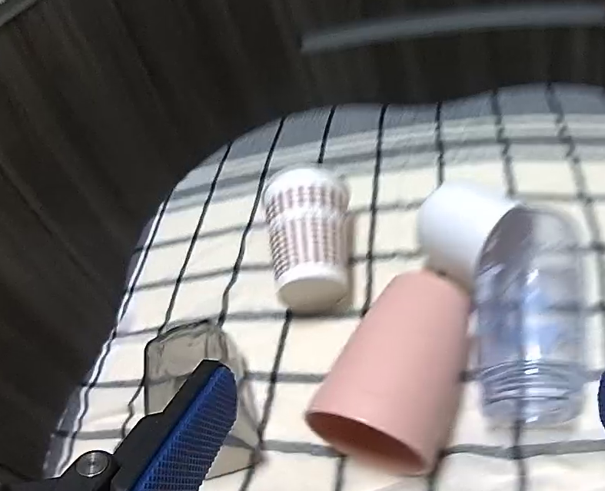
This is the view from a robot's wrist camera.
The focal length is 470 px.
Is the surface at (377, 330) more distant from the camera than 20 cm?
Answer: yep
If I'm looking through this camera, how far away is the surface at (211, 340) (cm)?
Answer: 31.5 cm
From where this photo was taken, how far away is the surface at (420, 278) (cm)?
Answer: 27.9 cm
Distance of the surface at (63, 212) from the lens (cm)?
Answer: 82.6 cm
